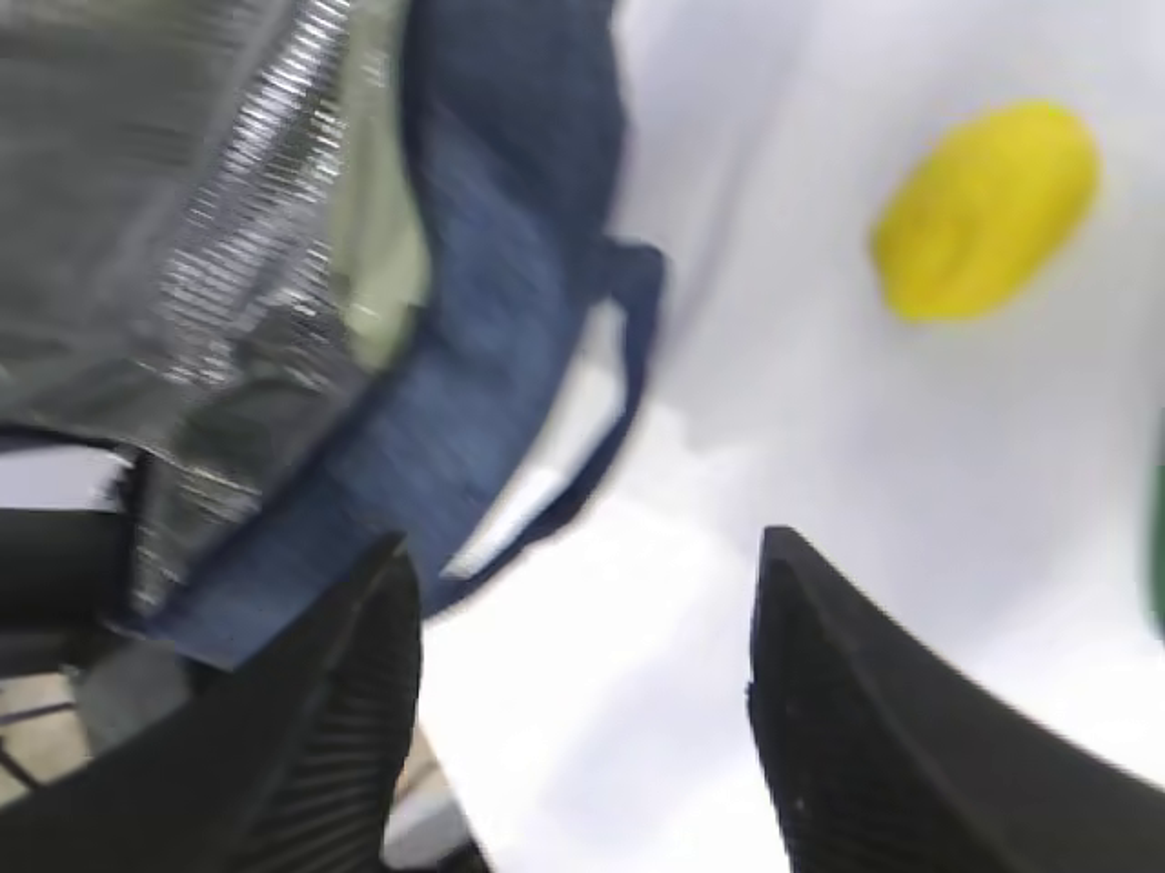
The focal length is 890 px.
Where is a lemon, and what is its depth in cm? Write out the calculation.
Location: (983, 208)
Edges: (926, 157), (1042, 267)
Size in the image = √((1042 - 926)² + (267 - 157)²) = 160 px
Physical size ≈ 4.8 cm
Distance from the camera = focal length · physical size / size in the image = 890 · 4.8 / 160 = 26.7 cm
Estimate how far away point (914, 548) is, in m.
0.28
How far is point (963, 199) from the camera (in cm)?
25.7
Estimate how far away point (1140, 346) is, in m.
0.25
